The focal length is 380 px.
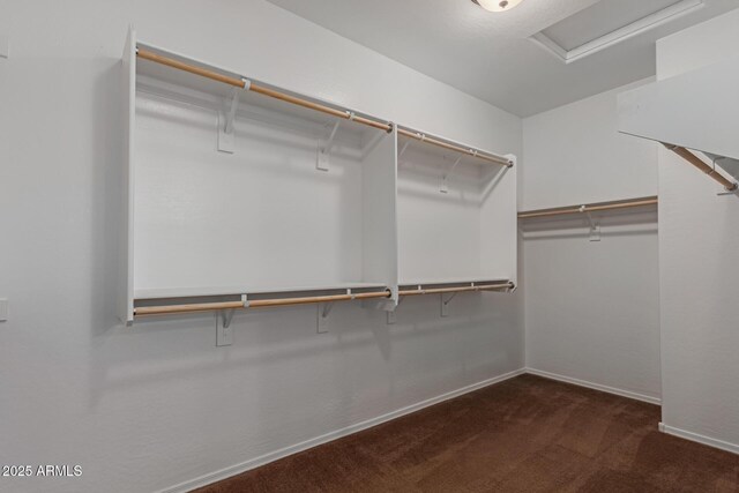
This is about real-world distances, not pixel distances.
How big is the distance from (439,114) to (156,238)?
236 centimetres

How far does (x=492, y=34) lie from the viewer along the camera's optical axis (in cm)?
250

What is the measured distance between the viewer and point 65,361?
5.24 feet

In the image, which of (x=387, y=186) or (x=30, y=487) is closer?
(x=30, y=487)

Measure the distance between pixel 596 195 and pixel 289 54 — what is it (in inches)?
113

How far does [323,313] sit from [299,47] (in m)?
1.65

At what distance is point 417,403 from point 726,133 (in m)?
2.52

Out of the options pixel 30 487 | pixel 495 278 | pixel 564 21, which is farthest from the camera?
pixel 495 278

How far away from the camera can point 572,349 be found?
357 centimetres

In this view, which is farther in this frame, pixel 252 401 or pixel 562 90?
pixel 562 90

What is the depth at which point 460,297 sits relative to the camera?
10.7ft

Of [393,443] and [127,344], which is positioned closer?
[127,344]

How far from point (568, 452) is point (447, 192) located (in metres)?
2.01

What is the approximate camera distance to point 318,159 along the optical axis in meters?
2.40

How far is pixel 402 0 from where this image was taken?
2191 millimetres

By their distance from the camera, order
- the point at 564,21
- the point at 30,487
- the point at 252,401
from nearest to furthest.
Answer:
the point at 30,487
the point at 252,401
the point at 564,21

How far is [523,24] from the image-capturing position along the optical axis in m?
2.38

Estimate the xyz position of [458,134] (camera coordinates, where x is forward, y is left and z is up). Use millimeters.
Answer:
(3336, -789, 988)

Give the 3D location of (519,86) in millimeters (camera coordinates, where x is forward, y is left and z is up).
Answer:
(3262, -1289, 1384)

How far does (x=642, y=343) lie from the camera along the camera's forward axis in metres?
3.13

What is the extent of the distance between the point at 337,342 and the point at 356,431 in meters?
0.62

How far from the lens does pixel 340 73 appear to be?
2.52 metres

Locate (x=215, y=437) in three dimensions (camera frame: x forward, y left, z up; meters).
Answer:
(1.96, 0.80, -0.99)
